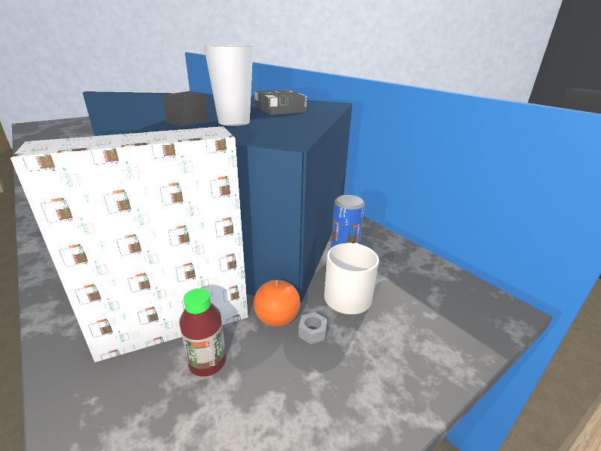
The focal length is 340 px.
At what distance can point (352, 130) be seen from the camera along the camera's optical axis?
1000 millimetres

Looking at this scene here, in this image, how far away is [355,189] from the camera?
3.486 ft

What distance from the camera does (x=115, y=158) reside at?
13.60 inches

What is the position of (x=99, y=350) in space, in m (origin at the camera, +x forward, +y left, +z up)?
(0.442, 0.263, -0.163)

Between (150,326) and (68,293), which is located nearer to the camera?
(68,293)

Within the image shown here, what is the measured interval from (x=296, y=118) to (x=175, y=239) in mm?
313

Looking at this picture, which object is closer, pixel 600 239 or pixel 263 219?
pixel 263 219

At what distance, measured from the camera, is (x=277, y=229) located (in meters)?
0.491

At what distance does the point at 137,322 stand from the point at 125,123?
57.0 cm

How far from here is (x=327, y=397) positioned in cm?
41.3

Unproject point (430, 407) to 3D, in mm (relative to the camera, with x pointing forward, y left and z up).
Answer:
(405, -156, -218)

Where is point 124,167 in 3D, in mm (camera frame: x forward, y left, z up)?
(353, 184, 61)

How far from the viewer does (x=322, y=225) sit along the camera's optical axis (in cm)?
62.0

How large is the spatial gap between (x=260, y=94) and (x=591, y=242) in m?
0.661

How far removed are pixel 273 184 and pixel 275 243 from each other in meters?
0.095

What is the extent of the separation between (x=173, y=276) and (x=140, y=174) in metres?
0.142

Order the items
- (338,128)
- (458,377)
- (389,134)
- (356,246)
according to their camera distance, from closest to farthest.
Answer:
(458,377), (356,246), (338,128), (389,134)

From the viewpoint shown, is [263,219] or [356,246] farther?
[356,246]

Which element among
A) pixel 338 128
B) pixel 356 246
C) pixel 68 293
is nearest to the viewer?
pixel 68 293

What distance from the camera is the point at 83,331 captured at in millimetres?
420

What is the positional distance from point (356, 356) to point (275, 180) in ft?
0.871

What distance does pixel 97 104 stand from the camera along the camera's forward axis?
79.7 centimetres

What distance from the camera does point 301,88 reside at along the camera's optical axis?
3.722 ft
